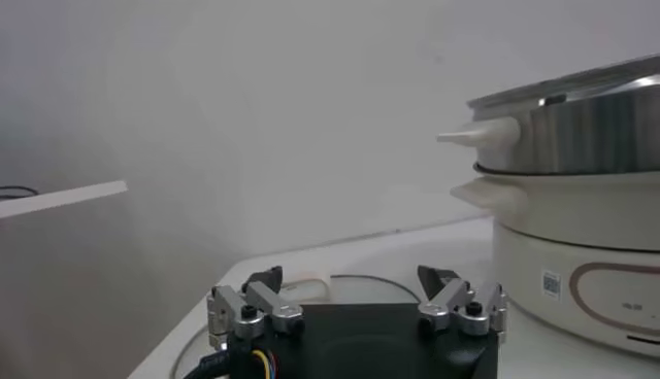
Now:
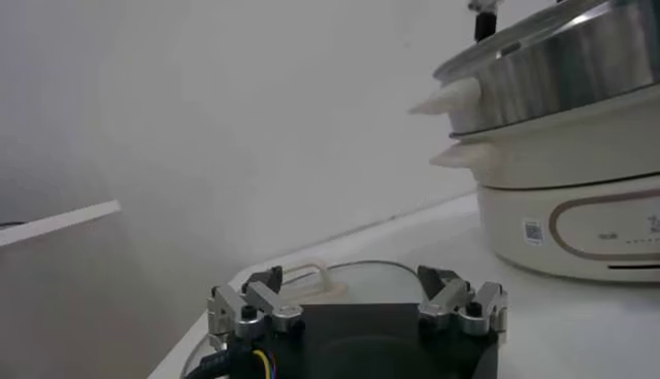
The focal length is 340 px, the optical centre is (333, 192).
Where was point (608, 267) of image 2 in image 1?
[628, 337]
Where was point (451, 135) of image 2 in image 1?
[475, 166]
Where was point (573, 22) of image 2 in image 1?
[632, 84]
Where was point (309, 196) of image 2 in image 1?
[317, 199]
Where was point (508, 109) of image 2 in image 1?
[543, 158]
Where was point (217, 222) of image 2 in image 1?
[220, 214]
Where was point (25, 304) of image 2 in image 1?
[18, 270]
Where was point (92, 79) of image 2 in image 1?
[111, 54]
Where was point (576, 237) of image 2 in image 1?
[597, 300]
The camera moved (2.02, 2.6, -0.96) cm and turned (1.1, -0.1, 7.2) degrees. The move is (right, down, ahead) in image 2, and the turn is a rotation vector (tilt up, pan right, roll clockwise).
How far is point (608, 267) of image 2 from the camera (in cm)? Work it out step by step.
Match in image 1: (628, 337)
Lens distortion: small
With the camera's turn undone = (628, 337) rotated by (-1.1, 0.1, -7.2) degrees = (648, 306)
Shift in x = 648 - 608 = 40 px
Pixels from centre = 648 - 333 = 315 px
Depth = (focal length × move right - pixels from centre × move ahead) / shift = (340 × 2.02 - 315 × (-0.96)) / 40 = (686.8 - (-302.4)) / 40 = 989.2 / 40 = 24.7 cm
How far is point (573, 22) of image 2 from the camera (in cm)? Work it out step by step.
Match in image 1: (632, 84)
Lens distortion: small
With the camera's turn undone = (632, 84) rotated by (-1.1, 0.1, -7.2) degrees = (616, 55)
Shift in x = 616 - 573 = 43 px
Pixels from centre = 616 - 333 = 283 px
Depth = (focal length × move right - pixels from centre × move ahead) / shift = (340 × 2.02 - 283 × (-0.96)) / 43 = (686.8 - (-271.68)) / 43 = 958.48 / 43 = 22.3 cm
